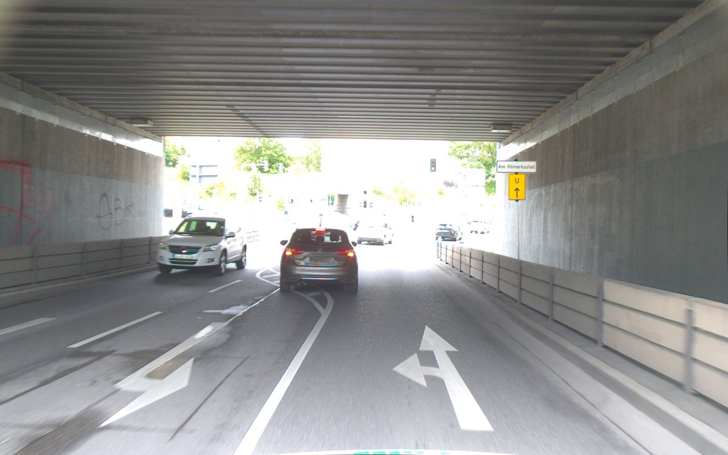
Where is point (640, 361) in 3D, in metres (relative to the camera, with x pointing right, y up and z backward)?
(2.87, -1.39, -6.49)

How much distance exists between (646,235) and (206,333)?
8.29 meters

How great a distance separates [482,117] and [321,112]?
17.6 ft

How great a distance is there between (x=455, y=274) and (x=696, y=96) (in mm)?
10102

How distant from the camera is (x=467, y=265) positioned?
18874 millimetres

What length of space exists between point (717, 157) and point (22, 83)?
53.0 ft

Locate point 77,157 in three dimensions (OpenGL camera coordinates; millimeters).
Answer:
(-9046, 1946, -18924)

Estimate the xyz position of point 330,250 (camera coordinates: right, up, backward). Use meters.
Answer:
(-0.85, -0.55, -13.03)

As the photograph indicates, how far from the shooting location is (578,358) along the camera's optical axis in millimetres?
7155

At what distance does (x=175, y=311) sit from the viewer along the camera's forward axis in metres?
10.7

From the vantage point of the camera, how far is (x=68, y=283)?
528 inches

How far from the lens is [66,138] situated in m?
18.3

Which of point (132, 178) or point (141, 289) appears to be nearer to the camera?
point (141, 289)

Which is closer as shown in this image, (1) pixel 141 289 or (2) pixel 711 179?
(2) pixel 711 179

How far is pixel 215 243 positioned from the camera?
17.5 m

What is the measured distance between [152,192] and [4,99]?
10.3m

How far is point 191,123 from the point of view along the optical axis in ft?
73.8

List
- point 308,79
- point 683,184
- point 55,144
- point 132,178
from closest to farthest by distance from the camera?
1. point 683,184
2. point 308,79
3. point 55,144
4. point 132,178

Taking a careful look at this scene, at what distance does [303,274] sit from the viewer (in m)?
12.8

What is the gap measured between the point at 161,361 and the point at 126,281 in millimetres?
9360

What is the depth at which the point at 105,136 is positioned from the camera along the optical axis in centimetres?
2090

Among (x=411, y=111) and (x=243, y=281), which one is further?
(x=411, y=111)

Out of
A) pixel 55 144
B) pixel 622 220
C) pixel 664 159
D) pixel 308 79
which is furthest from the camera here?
pixel 55 144
